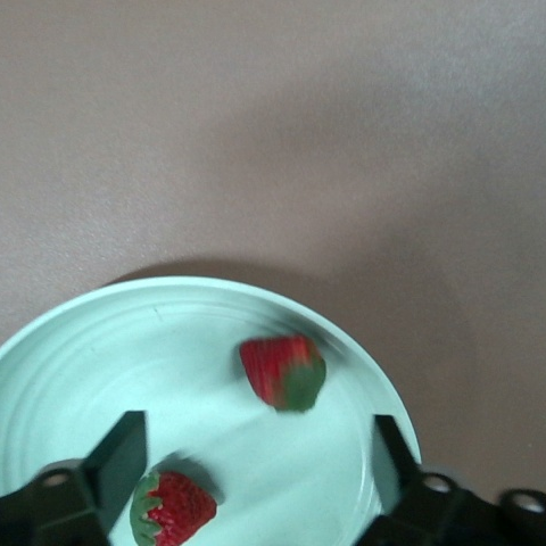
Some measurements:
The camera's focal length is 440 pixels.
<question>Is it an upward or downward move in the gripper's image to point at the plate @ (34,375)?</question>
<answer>up</answer>
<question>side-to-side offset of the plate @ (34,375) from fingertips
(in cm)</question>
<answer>left 9.5 centimetres</answer>
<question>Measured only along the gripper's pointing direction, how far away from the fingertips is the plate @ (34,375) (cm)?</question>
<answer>1.9 centimetres</answer>
